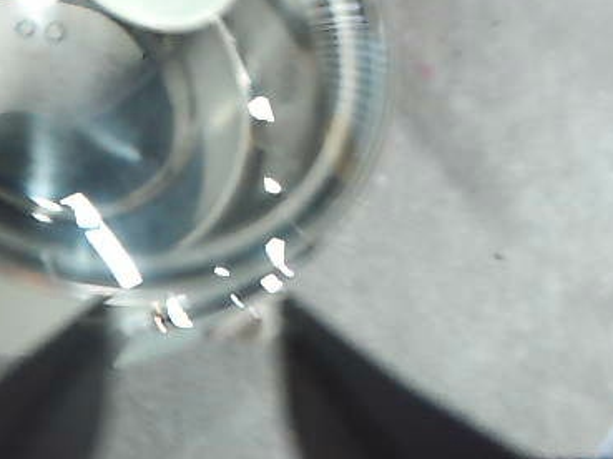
Question: How much further along its pointing direction must the tool tip go to reach the level of the lid at (68, 17)? Report lengths in inches. A rough figure will do. Just the number.
Answer: 11

Question: Does the ray from the fingers go within 1.1 inches of the lid at (68, 17)? Return a boolean.
Answer: false

